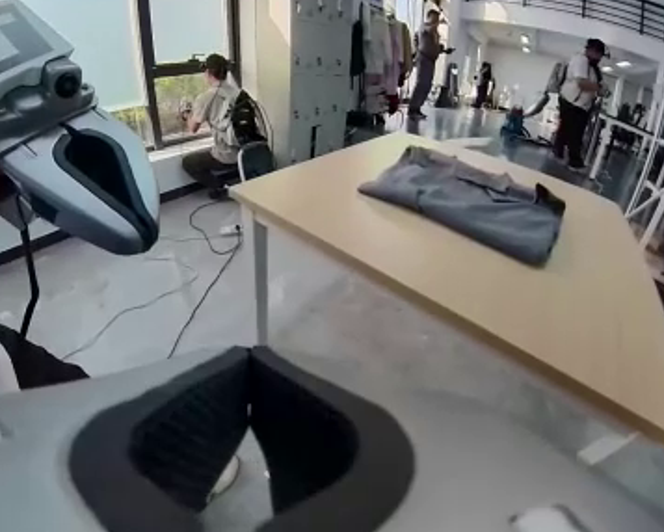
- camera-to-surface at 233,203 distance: 2.14m
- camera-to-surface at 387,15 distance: 2.82m
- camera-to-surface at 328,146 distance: 2.76m
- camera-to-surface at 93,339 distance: 1.04m
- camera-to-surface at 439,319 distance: 0.44m
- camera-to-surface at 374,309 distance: 1.47m
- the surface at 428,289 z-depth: 0.45m
